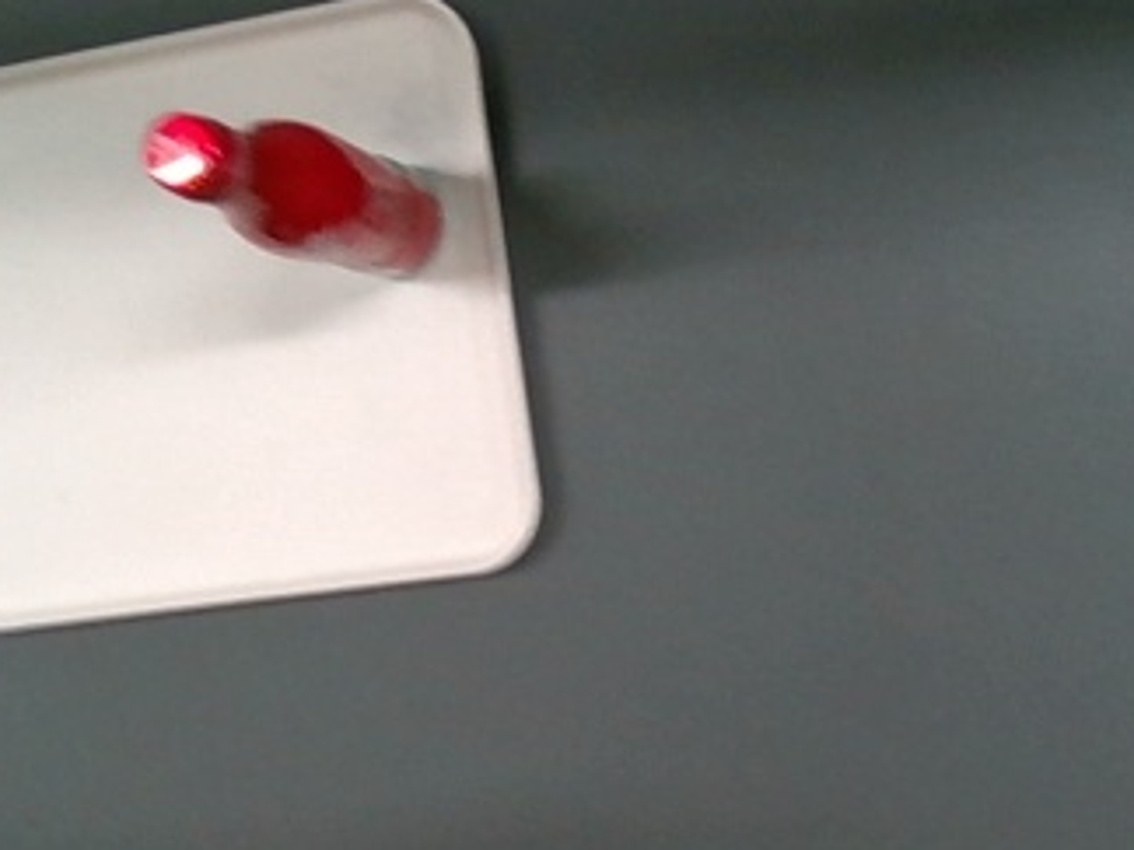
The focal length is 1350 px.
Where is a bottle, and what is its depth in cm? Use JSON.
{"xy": [295, 190], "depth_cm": 49.0}
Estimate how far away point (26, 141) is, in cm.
64.6
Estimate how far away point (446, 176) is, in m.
0.62
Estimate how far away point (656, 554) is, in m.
0.62
